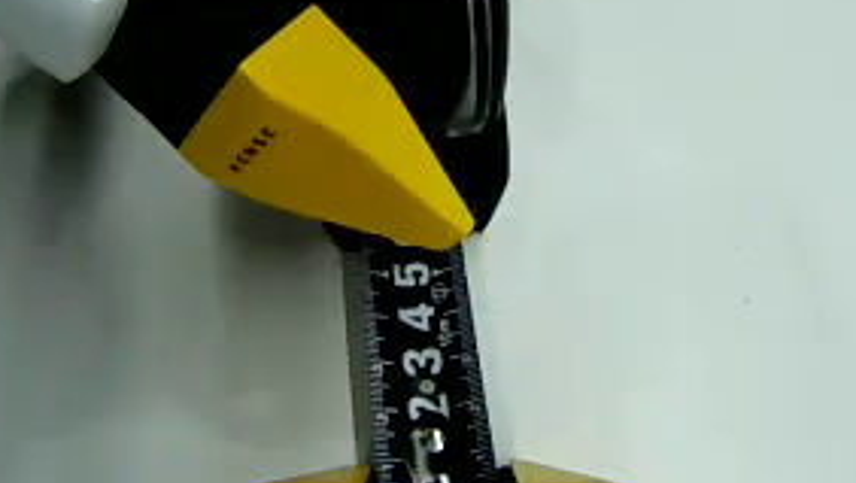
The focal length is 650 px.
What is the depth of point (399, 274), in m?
0.14
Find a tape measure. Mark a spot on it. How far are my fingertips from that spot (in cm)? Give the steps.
Where the fingertips would meet: pixel (440, 460), depth ≈ 12.5 cm
Tape measure: pixel (411, 317), depth ≈ 13.0 cm
Forward = object depth - fingertip depth = 13.0 - 12.5 = 0.5 cm
Right of the fingertips ≈ -0.6 cm
Down from the fingertips ≈ -3.1 cm
Total distance = sqrt(forward^2 + right^2 + down^2) = sqrt(0.5^2 + (-0.6)^2 + (-3.1)^2) = 3.2 cm
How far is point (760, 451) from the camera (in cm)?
12.3
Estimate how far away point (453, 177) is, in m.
0.12
